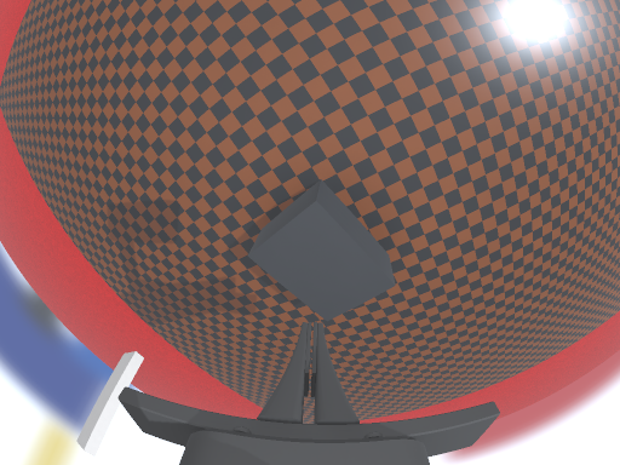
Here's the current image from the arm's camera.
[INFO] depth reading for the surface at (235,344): 0.261 metres
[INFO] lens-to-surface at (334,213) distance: 0.136 metres
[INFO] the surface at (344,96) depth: 0.126 metres
